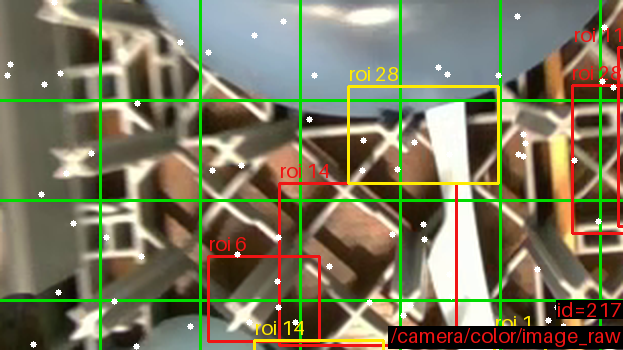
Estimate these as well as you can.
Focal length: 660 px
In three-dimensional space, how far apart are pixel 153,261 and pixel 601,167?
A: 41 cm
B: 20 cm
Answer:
B
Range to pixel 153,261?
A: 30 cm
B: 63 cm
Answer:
A
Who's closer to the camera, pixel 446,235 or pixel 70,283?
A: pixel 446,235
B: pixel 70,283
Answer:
A
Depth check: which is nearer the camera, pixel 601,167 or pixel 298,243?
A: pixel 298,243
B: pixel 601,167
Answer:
B
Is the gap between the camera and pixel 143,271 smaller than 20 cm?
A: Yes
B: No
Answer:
B
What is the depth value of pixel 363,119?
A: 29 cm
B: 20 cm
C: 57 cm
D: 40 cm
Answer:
A
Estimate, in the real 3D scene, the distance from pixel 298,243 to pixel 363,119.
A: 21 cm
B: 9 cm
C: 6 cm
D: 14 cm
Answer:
C
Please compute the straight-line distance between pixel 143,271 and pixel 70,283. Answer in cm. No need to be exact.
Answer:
4 cm.
